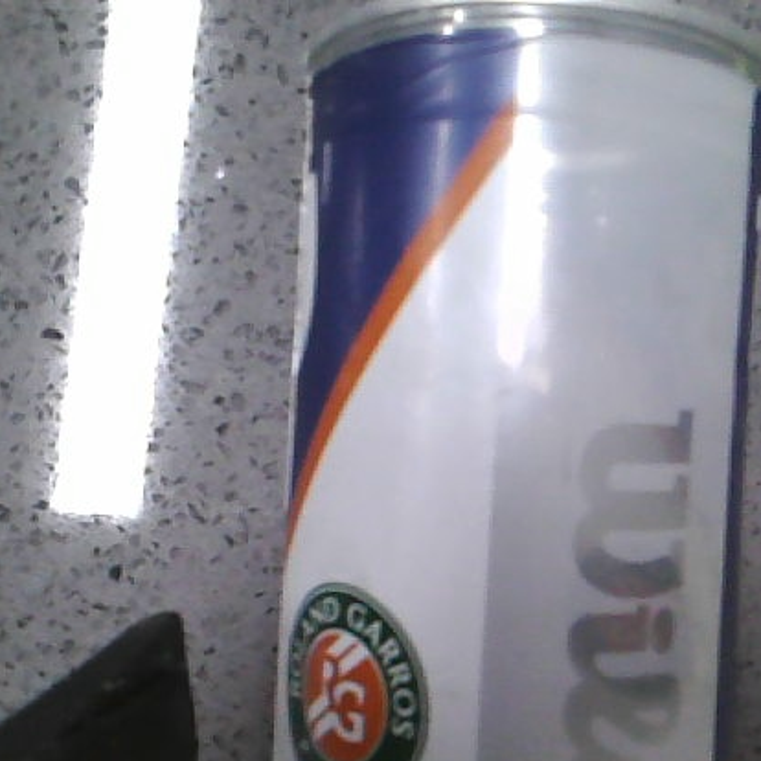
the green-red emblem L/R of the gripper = left
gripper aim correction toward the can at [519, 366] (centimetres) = right: 0.1, up: 4.3
